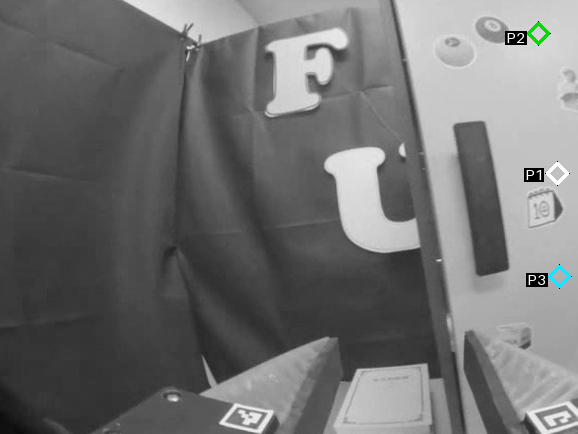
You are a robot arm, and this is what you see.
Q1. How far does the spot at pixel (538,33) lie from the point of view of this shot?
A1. 27.5 centimetres

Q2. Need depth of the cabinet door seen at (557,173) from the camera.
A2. 27.9 centimetres

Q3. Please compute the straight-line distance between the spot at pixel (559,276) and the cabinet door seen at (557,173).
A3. 14.6 centimetres

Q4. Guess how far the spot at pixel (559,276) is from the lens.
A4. 27.9 centimetres

